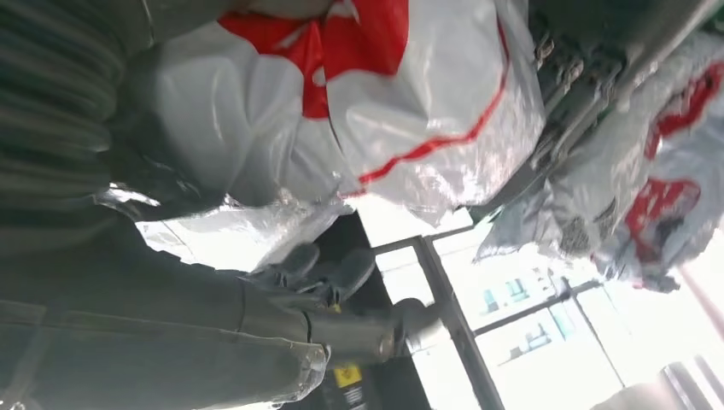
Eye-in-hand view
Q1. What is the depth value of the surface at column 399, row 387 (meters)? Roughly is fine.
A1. 0.36 meters from the camera.

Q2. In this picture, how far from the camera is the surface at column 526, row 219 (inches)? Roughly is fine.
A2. It's roughly 14 inches from the lens.

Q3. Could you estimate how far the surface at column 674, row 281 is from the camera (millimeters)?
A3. It's roughly 497 millimeters from the lens.

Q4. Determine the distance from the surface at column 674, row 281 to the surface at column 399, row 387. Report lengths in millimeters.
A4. 420 millimeters

